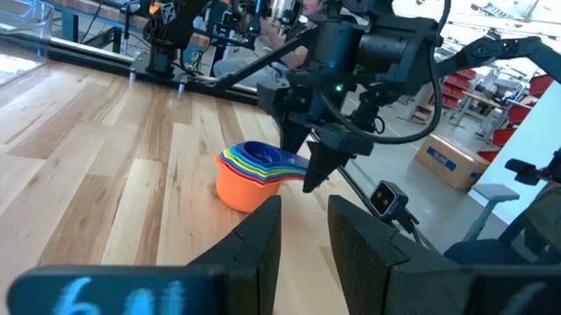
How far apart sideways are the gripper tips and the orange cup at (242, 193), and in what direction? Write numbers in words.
Left fifty-nine millimetres.
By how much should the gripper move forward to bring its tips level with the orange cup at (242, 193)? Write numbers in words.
Two hundred eleven millimetres.
